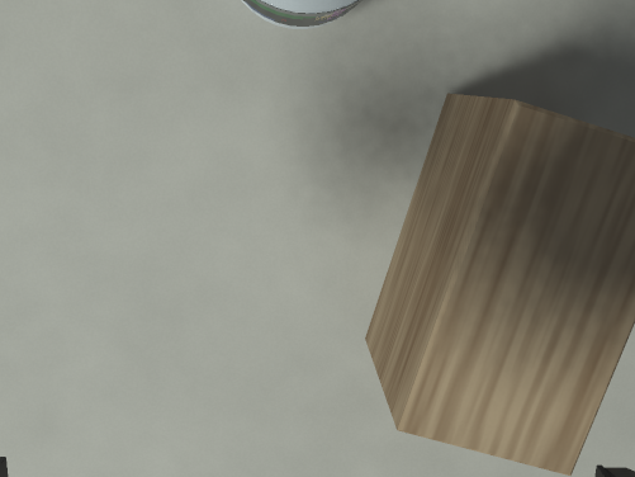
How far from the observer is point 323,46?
0.249m

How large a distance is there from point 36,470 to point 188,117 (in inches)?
5.52

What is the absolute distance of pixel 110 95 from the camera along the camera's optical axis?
9.78 inches

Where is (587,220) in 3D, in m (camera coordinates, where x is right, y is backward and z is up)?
(0.067, -0.189, 0.005)

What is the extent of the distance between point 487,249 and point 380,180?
77 mm

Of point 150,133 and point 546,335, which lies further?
point 150,133

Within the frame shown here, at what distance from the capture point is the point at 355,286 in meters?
0.266

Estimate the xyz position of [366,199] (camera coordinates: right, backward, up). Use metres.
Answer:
(0.017, -0.260, 0.013)

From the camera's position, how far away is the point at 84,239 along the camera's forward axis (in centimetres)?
25.8

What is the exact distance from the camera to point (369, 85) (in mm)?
253

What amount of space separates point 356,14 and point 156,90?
6.9 cm

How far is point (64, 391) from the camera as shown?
268 mm

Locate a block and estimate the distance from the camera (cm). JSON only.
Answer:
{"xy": [521, 277], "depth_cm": 19.1}

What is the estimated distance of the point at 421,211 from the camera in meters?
0.242

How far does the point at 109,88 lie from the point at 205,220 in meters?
0.053

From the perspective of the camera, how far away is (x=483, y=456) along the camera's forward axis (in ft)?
0.928
